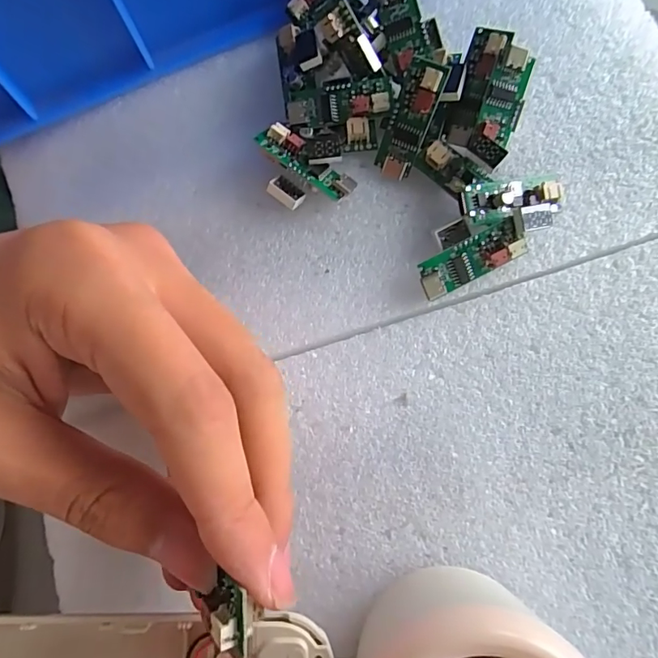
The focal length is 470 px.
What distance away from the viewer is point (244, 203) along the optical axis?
0.18 m

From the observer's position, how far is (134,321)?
99 mm

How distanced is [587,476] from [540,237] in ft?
0.27

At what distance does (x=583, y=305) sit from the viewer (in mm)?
162

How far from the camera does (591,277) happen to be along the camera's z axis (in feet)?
0.54

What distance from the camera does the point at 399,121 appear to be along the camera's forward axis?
0.17 meters

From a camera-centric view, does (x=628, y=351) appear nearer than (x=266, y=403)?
No

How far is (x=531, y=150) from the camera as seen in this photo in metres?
0.18

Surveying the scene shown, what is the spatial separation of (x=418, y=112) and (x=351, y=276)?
6.3 centimetres

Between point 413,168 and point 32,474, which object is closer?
point 32,474

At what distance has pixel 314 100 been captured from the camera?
0.17 meters

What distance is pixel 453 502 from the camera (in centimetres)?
14.8

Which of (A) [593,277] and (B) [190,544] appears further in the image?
(A) [593,277]

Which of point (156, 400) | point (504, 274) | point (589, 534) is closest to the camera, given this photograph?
point (156, 400)

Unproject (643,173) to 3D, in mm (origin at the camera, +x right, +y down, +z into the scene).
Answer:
(117, -58, 174)

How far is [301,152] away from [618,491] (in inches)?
6.09

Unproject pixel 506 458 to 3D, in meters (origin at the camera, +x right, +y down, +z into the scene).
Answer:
(0.057, 0.041, 0.150)

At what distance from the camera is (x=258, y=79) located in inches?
7.58

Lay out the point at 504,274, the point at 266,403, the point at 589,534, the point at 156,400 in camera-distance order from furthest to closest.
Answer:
the point at 504,274 > the point at 589,534 > the point at 266,403 > the point at 156,400

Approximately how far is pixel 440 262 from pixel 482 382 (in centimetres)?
4.3

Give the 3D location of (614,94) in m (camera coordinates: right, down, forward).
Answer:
(0.112, -0.092, 0.184)

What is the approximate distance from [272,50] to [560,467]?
191 mm

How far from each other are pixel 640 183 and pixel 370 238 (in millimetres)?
101
